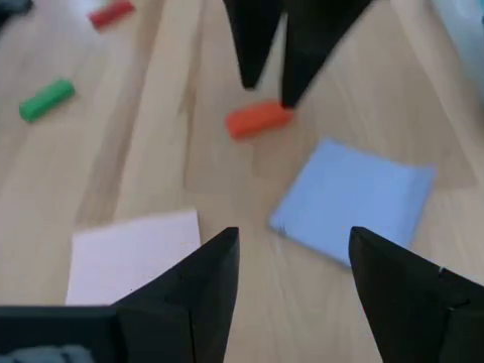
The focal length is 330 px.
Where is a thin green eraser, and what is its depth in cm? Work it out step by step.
Pixel: (57, 91)
Edge pixels: (21, 116), (71, 83)
Size in pixels = √((71 - 21)² + (116 - 83)²) = 60 px
Real size ≈ 4.9 cm
Distance from the camera = focal length · real size / size in pixels = 330 · 4.9 / 60 = 27.0 cm
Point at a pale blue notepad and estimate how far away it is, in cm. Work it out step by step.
Pixel: (354, 190)
Edge pixels: (296, 180), (417, 226)
Size in pixels = √((417 - 296)² + (226 - 180)²) = 129 px
Real size ≈ 7.5 cm
Distance from the camera = focal length · real size / size in pixels = 330 · 7.5 / 129 = 19.2 cm
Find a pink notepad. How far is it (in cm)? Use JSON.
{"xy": [125, 252], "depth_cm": 18.7}
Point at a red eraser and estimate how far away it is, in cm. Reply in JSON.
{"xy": [262, 116], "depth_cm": 24.1}
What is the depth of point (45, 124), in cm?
27.1
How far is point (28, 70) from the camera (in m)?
0.316
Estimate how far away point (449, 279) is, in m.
0.068
